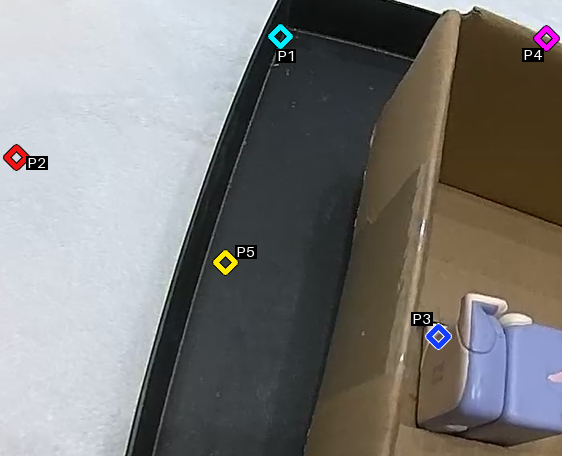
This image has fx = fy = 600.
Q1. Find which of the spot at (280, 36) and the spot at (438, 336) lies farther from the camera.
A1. spot at (280, 36)

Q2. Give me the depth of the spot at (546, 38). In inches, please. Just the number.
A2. 6.8

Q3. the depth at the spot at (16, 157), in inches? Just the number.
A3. 9.7

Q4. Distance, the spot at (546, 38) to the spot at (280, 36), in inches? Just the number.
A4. 5.6

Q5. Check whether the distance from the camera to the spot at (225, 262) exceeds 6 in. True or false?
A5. True

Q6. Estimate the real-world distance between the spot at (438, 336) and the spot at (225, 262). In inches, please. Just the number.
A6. 3.4

